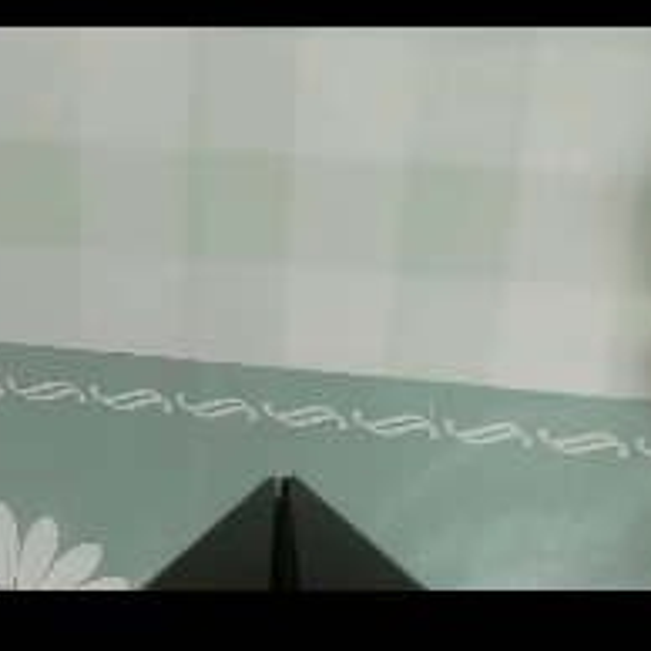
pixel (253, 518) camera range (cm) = 16
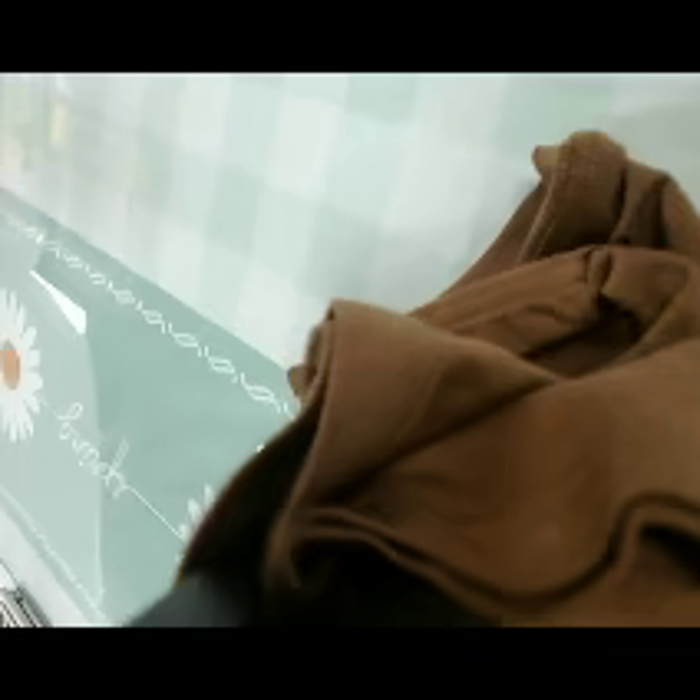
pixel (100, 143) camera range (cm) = 47
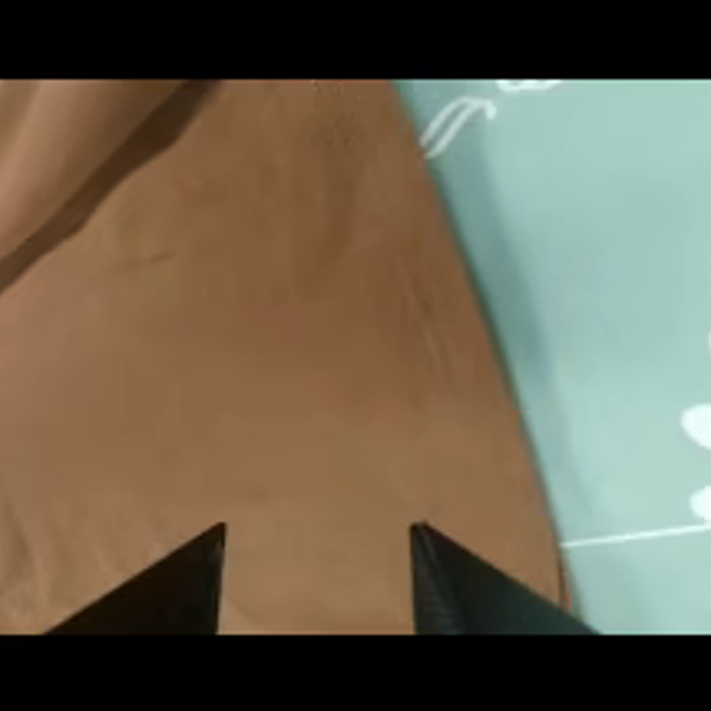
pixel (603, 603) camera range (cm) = 21
